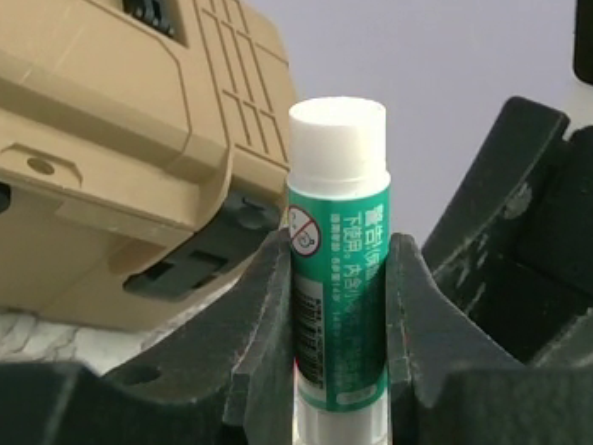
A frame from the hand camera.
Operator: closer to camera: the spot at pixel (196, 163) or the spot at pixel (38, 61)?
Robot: The spot at pixel (38, 61)
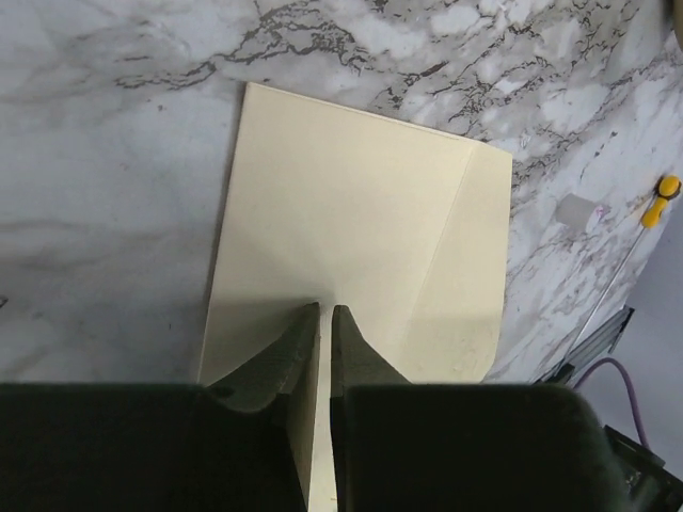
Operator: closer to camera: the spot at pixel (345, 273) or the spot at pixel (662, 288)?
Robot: The spot at pixel (345, 273)
